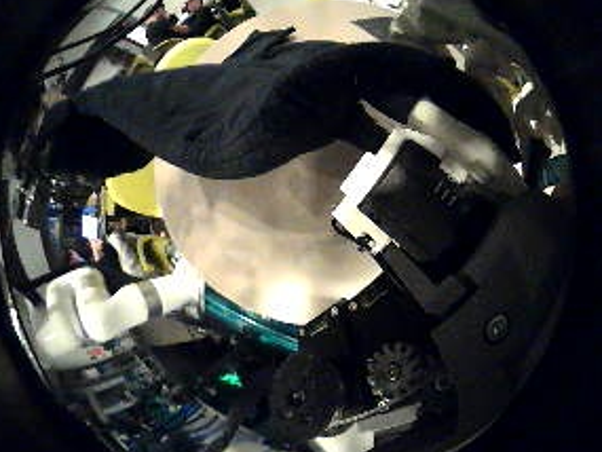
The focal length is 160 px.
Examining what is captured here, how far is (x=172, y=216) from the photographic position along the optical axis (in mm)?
327

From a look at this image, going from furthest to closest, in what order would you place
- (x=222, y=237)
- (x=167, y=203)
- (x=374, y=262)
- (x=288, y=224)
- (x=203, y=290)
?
(x=203, y=290)
(x=167, y=203)
(x=222, y=237)
(x=288, y=224)
(x=374, y=262)

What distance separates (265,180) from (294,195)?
2.33 inches

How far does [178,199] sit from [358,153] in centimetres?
39.9

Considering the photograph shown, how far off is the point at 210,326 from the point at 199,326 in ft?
0.140

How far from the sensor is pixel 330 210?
9.00 inches

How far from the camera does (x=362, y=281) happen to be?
218 millimetres

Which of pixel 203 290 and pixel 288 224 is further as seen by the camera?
pixel 203 290

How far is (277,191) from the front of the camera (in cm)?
24.9

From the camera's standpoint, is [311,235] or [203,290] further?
[203,290]

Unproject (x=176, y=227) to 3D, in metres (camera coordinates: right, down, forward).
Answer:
(-0.306, 0.007, 0.323)

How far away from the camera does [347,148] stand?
0.216 m

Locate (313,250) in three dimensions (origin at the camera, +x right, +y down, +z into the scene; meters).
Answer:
(0.019, 0.036, 0.236)

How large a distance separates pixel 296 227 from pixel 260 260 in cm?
8.6

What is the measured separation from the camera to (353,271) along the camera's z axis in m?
0.221

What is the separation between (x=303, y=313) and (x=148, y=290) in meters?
0.348

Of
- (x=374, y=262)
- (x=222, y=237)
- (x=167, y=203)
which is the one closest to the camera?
(x=374, y=262)

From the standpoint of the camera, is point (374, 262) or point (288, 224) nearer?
point (374, 262)

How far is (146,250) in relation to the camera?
119.3 cm

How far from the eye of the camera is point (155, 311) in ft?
0.820

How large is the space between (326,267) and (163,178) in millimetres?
476

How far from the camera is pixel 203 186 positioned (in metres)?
0.292

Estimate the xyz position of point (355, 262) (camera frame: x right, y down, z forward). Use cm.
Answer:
(7.8, 5.3, 22.0)
